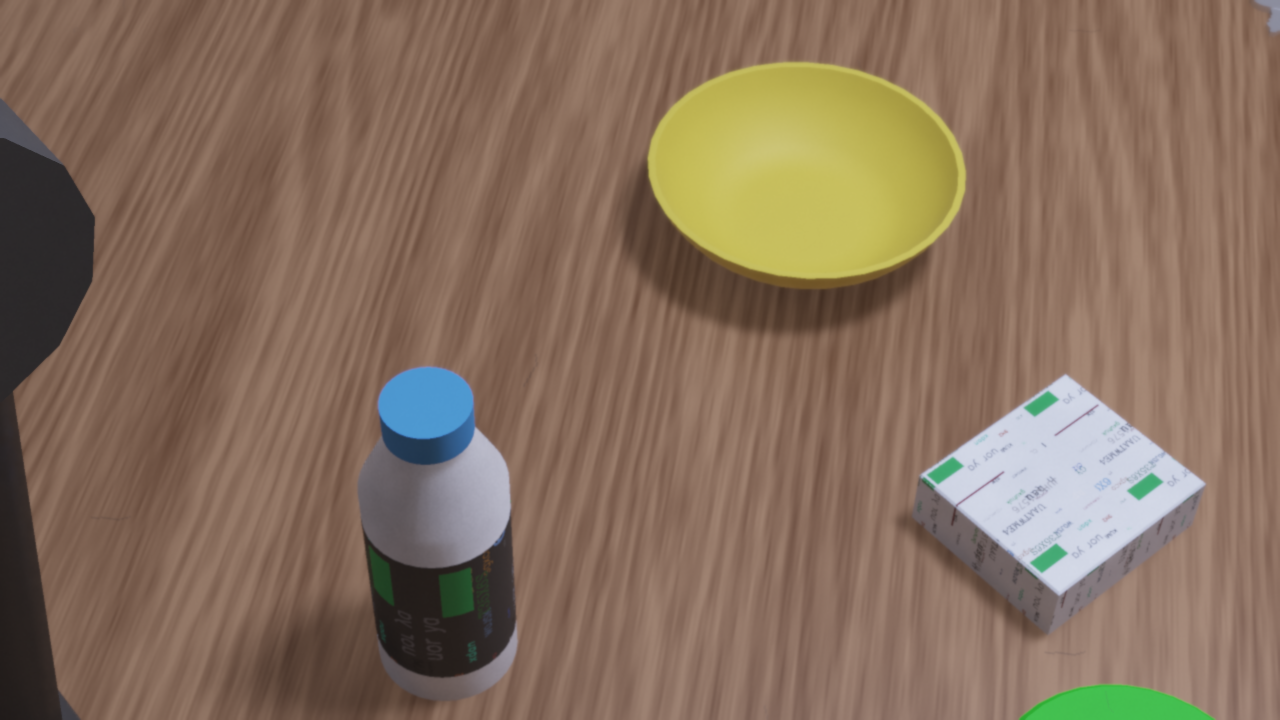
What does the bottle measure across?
1.9 inches
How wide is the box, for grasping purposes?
3.0 inches
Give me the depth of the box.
30.6 inches
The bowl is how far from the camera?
36.5 inches
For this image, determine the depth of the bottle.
26.7 inches
